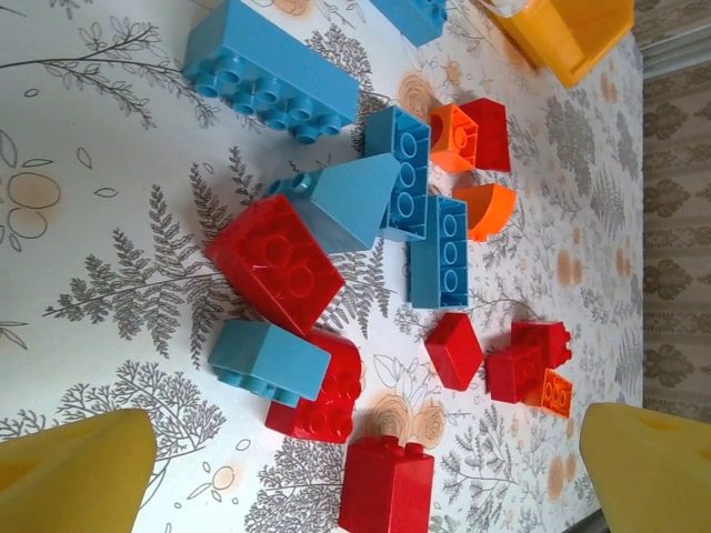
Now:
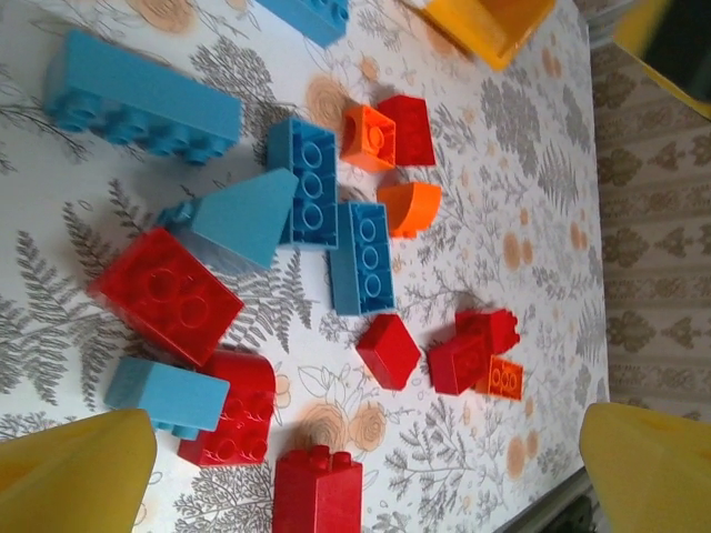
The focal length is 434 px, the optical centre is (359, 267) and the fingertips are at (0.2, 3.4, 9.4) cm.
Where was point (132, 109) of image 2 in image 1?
[271, 77]
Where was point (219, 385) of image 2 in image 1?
[322, 356]
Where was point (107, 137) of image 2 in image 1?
[234, 105]
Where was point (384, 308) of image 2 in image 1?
[459, 305]
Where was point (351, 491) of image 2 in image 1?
[423, 482]
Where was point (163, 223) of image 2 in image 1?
[280, 192]
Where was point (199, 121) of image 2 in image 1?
[324, 96]
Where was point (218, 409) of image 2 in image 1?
[320, 379]
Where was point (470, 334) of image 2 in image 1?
[526, 345]
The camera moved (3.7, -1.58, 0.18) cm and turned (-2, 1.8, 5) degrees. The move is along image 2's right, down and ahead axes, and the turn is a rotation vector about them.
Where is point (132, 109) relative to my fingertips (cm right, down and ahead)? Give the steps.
Match in image 1: (271, 77)
Lens distortion: small
Without the rotation = (271, 77) rotated by (2, -1.8, -5) degrees = (238, 66)
Disparity in x = 238 − 132 = 106 px
Pixels from centre = 238 − 359 = -121 px
Depth = (focal length × move right − pixels from centre × move ahead) / disparity = (434 × 3.7 − (-121) × 0.18) / 106 = (1605.8 − (-21.78)) / 106 = 1627.58 / 106 = 15.4 cm
Right of the camera ≈ -8.2 cm
Down from the camera ≈ -5.7 cm
Offset = (right, down, depth) − fingertips = (-8.2, -5.7, 15.4) − (0.2, 3.4, 9.4) = (-8.4, -9.1, 6.0) cm
Is that point where the fingertips would close? no
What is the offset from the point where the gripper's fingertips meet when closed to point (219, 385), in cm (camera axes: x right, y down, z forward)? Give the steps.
Match in image 1: (322, 356)
Lens distortion: small
Without the rotation = (322, 356) rotated by (2, -1.8, -5) degrees = (316, 344)
Disparity in x = 316 − 219 = 97 px
Pixels from centre = 316 − 359 = -43 px
Depth = (focal length × move right − pixels from centre × move ahead) / disparity = (434 × 3.7 − (-43) × 0.18) / 97 = (1605.8 − (-7.74)) / 97 = 1613.54 / 97 = 16.6 cm
Right of the camera = (x − centre x) × depth / focal length = (219 − 359) × 16.6 / 434 = -5.4 cm
Down from the camera = (y − centre y) × depth / focal length = (385 − 267) × 16.6 / 434 = 4.5 cm
Offset = (right, down, depth) − fingertips = (-5.4, 4.5, 16.6) − (0.2, 3.4, 9.4) = (-5.6, 1.1, 7.2) cm
Is that point where the fingertips would close? no
